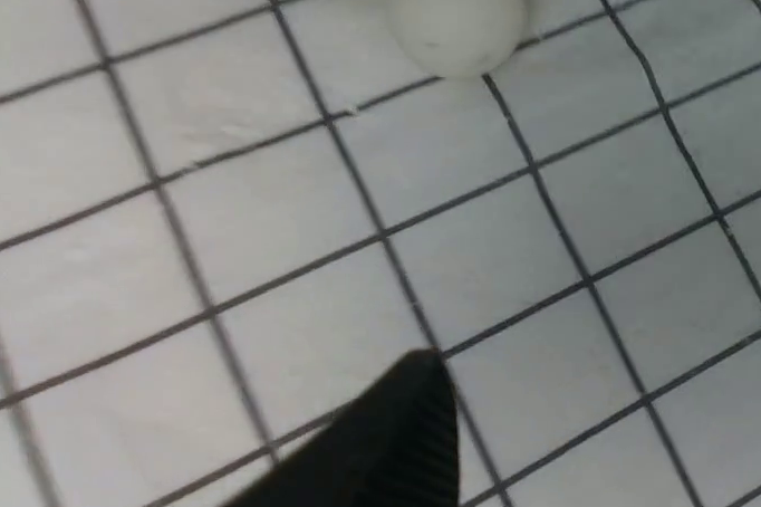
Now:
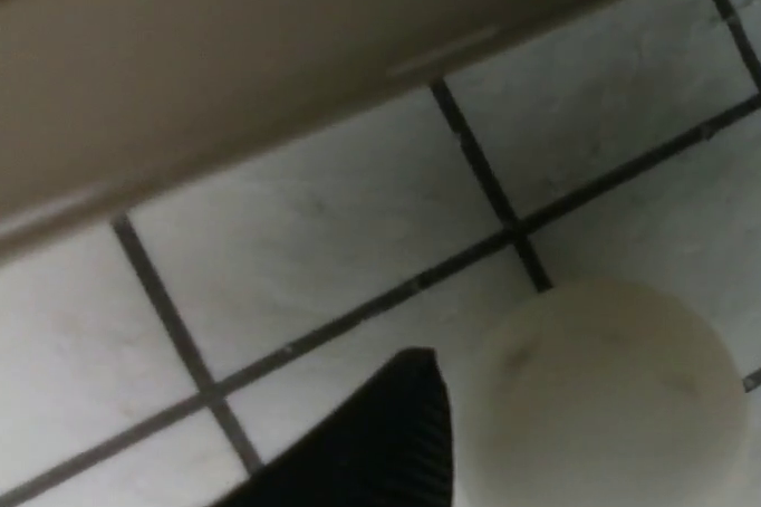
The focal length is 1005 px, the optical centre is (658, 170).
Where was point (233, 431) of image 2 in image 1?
[284, 38]
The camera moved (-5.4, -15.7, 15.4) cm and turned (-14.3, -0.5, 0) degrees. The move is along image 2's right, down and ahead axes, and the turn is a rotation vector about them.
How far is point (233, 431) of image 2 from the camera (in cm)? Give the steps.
In image 1: (284, 38)
Lens distortion: small
Without the rotation = (284, 38) rotated by (14.3, 0.5, 0) degrees = (269, -231)
Disparity in y = -231 - 431 = -662 px
Pixels from centre = -231 - 170 = -401 px
Depth = (focal length * move down - pixels from centre * move ahead) / disparity = (1005 * (-15.7) - (-401) * 15.4) / (-662) = (-15778.5 - (-6175.4)) / (-662) = -9603.1 / (-662) = 14.5 cm
